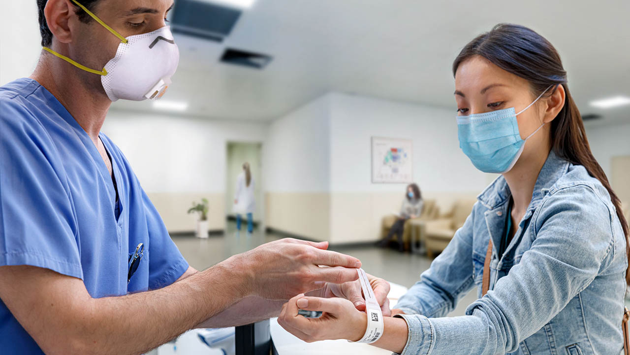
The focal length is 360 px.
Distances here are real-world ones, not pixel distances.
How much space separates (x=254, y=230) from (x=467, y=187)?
5162mm

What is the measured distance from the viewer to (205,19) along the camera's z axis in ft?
12.3

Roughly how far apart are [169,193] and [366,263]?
5195mm

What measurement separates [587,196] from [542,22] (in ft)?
12.5

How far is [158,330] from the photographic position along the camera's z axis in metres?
0.56

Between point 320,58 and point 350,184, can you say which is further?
point 350,184

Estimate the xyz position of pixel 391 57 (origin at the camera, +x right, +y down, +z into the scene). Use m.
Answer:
(1.00, -1.57, 4.77)

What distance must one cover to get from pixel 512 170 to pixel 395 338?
62 cm

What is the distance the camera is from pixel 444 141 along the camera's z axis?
7.54 meters

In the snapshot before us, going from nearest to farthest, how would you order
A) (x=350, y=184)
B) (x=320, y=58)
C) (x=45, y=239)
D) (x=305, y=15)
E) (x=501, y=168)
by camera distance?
(x=45, y=239) → (x=501, y=168) → (x=305, y=15) → (x=320, y=58) → (x=350, y=184)

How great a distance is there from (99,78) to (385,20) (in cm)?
353

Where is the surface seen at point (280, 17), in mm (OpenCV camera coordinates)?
(-349, -1630, 3686)

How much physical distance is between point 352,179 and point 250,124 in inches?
146

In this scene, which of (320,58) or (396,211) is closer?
(320,58)

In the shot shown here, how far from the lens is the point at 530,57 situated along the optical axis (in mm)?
898

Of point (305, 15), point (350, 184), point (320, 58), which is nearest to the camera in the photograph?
point (305, 15)

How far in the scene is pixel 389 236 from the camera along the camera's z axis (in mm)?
6734

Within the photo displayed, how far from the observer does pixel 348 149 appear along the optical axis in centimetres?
675

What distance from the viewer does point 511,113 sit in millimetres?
962

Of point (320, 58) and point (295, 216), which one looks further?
point (295, 216)

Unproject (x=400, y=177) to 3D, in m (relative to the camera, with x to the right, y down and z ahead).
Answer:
(1.71, 0.00, 7.20)

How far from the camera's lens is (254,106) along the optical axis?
7.52m

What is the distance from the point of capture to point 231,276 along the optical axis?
2.11 ft
